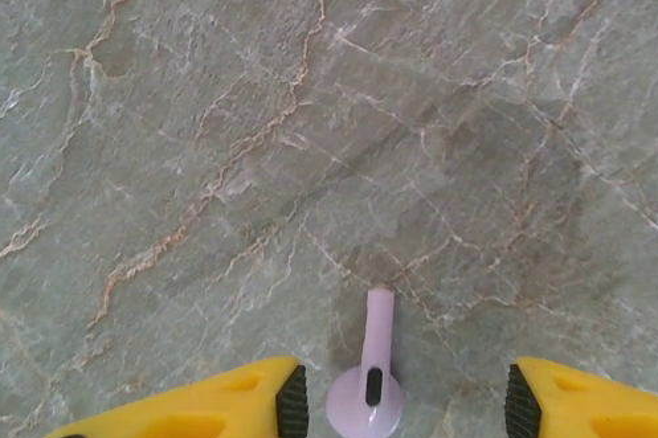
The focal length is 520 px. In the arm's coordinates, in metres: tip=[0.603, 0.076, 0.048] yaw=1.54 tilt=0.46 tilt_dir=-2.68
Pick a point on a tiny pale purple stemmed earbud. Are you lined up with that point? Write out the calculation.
Tiny pale purple stemmed earbud: at (366, 396)
Spot straight below the gripper: (429, 339)
Gap right in the image ≈ -0.011 m
Gap up in the image ≈ -0.008 m
Image right, in the arm's axes = (cos(yaw), sin(yaw)) = (cos(1.54), sin(1.54)) = (0.031, 1.000)
Image up, in the arm's axes = (-sin(yaw), cos(yaw)) = (-1.000, 0.031)
Move = gap right · image right + gap up · image up = -0.011 · (0.031, 1.000) + (-0.008) · (-1.000, 0.031) = (0.008, -0.011) m
Target = tip + move = (0.603, 0.076) + (0.008, -0.011) = (0.611, 0.065) m
Length of the move = √(0.008² + (-0.011)²) = 0.014 m
Lined up (within 0.02 m)? 0.014 < 0.02, so yes
